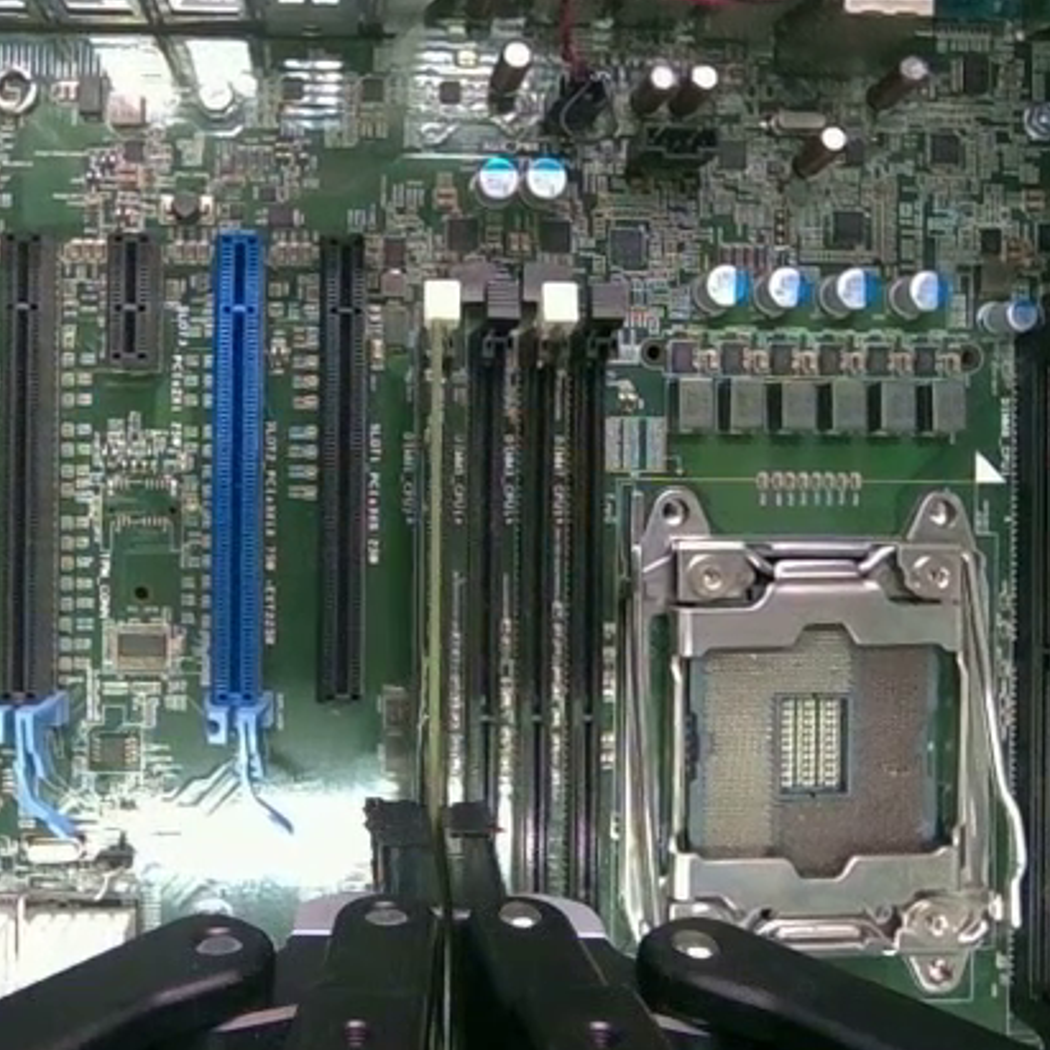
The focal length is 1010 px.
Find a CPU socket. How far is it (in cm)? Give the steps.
Pixel: (821, 800)
Endpoints: (821, 945), (825, 536)
Apparent size = sqrt((825 - 821)^2 + (945 - 536)^2) = 409 px
Actual size ≈ 8.4 cm
Depth = focal length * actual size / apparent size = 1010 * 8.4 / 409 = 20.7 cm
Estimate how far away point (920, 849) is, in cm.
20.6
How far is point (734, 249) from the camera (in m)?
0.209
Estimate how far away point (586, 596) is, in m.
0.206
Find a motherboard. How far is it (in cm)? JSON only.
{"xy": [218, 463], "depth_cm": 20.0}
